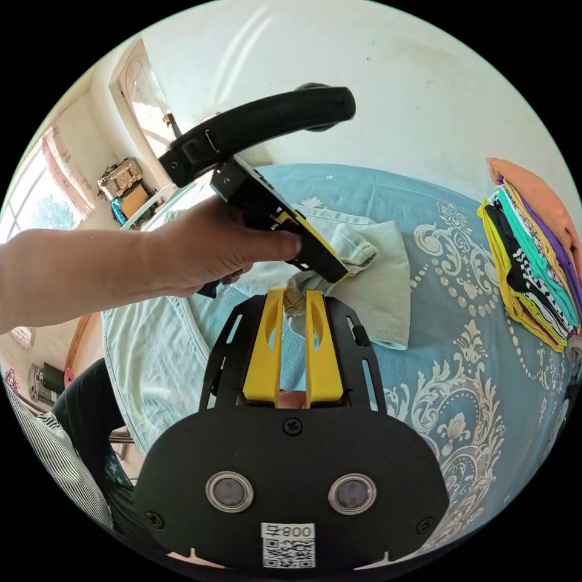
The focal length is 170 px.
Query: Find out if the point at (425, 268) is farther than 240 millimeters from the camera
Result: Yes.
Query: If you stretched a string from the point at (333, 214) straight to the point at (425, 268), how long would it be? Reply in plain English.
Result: The vector from the point at (333, 214) to the point at (425, 268) has a length of 291 millimeters.
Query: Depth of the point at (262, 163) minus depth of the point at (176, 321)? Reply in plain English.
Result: The point at (262, 163) is farther from the camera than the point at (176, 321) by 485 millimeters.
